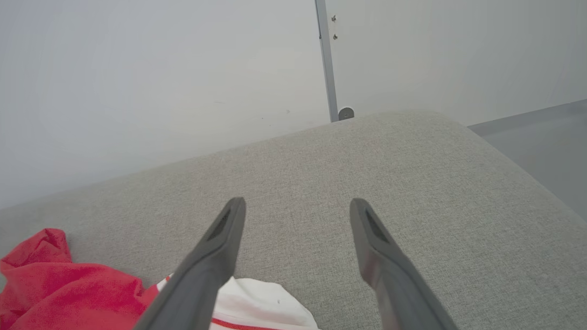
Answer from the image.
far object the point at (49, 311) vs the point at (558, 328) = the point at (49, 311)
less depth (the point at (367, 178) vs the point at (34, 187)) = the point at (367, 178)
distance camera to the point at (344, 311) = 21.8 cm
camera-nearest of the point at (578, 255) and the point at (534, 204) = the point at (578, 255)
estimated 3D distance, the point at (49, 311) to the point at (534, 204) = 47.0 cm
